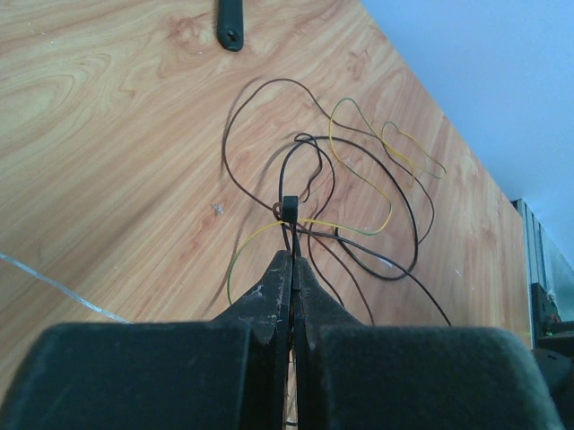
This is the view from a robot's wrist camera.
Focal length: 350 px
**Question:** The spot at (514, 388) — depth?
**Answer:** 0.030 metres

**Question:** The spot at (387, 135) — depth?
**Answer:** 0.428 metres

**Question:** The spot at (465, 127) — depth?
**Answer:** 0.658 metres

